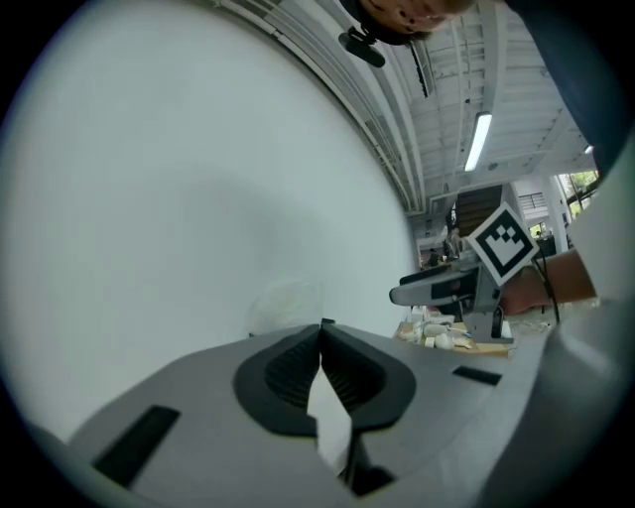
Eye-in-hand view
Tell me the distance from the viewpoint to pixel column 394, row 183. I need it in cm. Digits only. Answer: 207.2
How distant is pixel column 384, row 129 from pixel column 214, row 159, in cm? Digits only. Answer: 167.0
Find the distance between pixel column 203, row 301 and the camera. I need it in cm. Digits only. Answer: 20.6
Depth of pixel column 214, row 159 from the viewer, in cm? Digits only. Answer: 24.0
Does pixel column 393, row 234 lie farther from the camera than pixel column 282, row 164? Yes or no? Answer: Yes.
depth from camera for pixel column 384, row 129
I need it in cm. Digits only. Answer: 118.3
